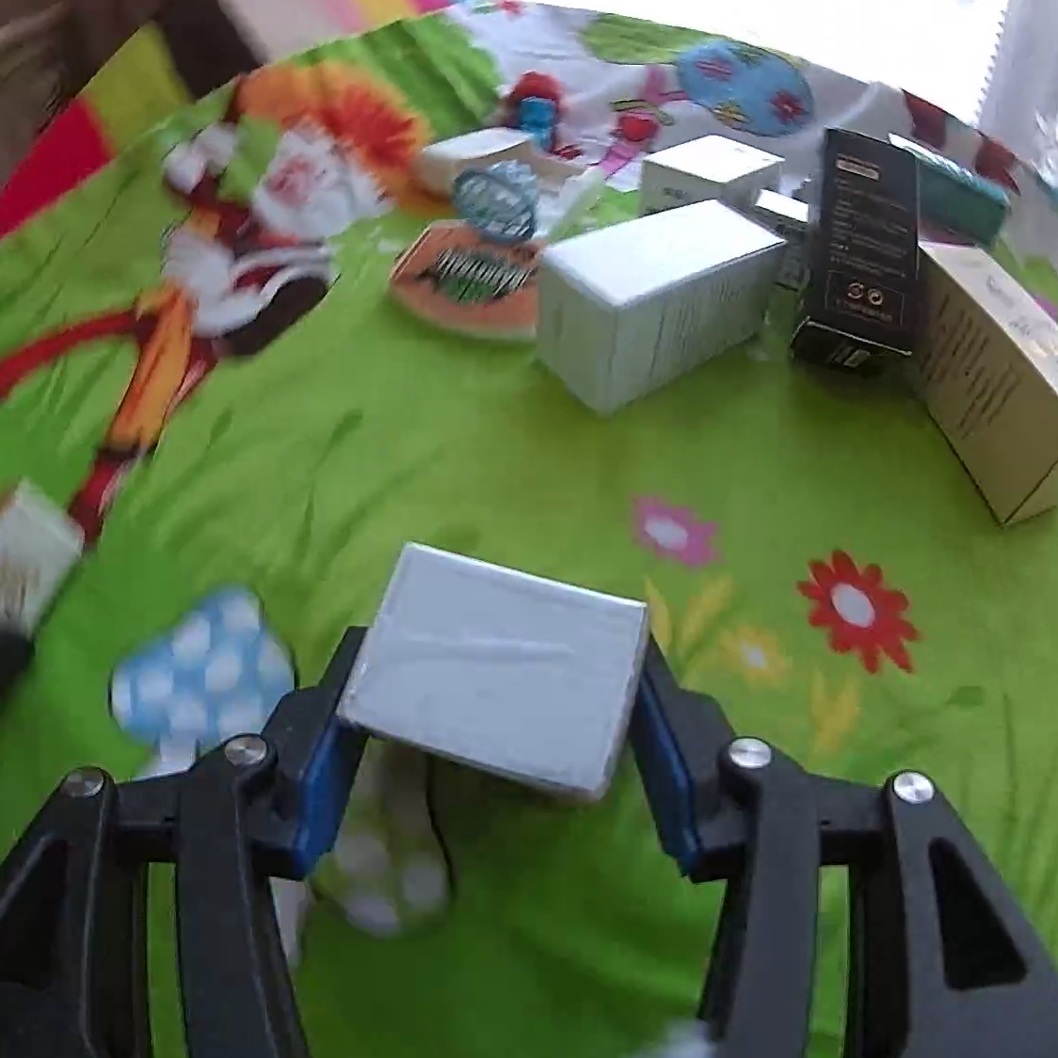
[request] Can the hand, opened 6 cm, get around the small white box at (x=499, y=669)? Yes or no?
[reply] Yes
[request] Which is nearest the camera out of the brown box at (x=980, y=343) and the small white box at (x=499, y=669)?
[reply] The small white box
